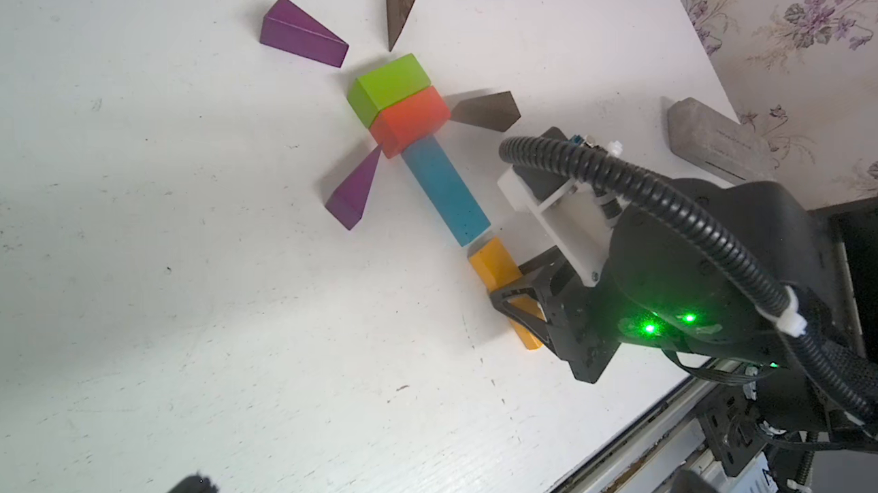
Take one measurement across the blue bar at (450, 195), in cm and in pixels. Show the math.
True span ≈ 9.0 cm
Edges: (415, 143), (478, 236)
Span in the image = sqrt((478 - 415)^2 + (236 - 143)^2) = 112 px
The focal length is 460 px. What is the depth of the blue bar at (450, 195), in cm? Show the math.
Distance from the camera = focal length * true span / span in the image = 460 * 9.0 / 112 = 37.0 cm
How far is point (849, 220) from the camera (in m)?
0.213
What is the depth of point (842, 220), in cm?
21.5
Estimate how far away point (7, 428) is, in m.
0.234
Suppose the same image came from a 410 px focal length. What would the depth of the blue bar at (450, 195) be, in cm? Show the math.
Distance from the camera = focal length * true span / span in the image = 410 * 9.0 / 112 = 32.9 cm
